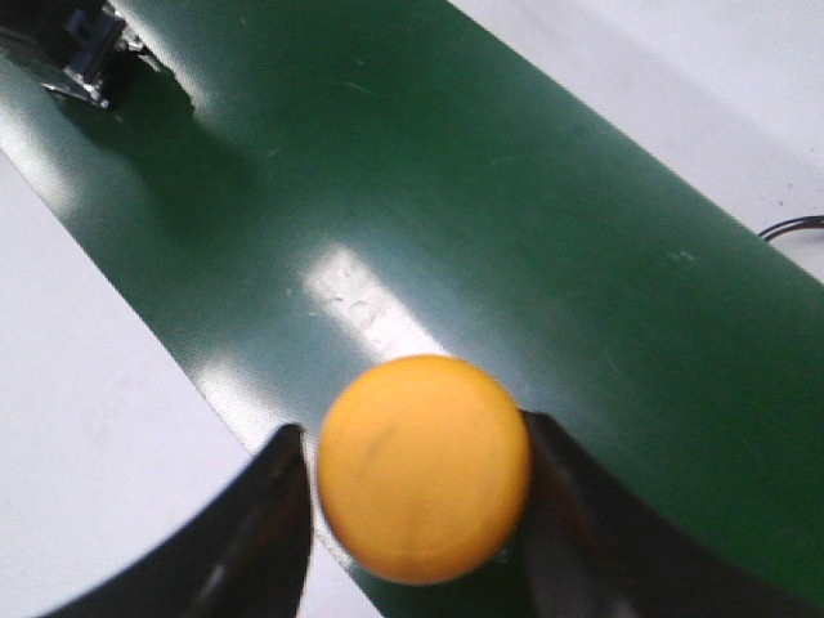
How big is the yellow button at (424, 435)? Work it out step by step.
Physical size ≈ 3.6 cm
Edge pixels: (424, 355), (424, 583)
Size in the image = 583 - 355 = 228 px
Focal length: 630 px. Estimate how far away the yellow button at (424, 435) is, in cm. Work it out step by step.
Distance = focal length × physical size / size in the image = 630 × 3.6 / 228 = 9.9 cm
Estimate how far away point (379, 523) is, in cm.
9.9
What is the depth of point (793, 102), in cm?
26.1
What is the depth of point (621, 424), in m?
0.172
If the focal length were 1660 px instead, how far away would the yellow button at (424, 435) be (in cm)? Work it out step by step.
Distance = focal length × physical size / size in the image = 1660 × 3.6 / 228 = 26.2 cm
